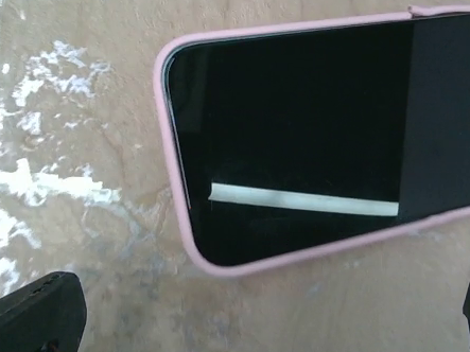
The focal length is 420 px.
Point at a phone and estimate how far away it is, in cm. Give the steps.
Position in the image: (326, 137)
Opposite edges: (345, 19), (378, 239)
Apparent size = √((378 - 345)² + (239 - 19)²) = 222 px
Real size ≈ 7.6 cm
Distance from the camera = focal length · real size / apparent size = 420 · 7.6 / 222 = 14.4 cm
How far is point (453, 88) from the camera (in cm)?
15.0
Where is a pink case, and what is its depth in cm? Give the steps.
Position in the image: (415, 12)
Opposite edges: (345, 18), (379, 240)
Apparent size = √((379 - 345)² + (240 - 18)²) = 225 px
Real size ≈ 7.7 cm
Distance from the camera = focal length · real size / apparent size = 420 · 7.7 / 225 = 14.4 cm
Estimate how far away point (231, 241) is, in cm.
12.9
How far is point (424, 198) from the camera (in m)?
0.14
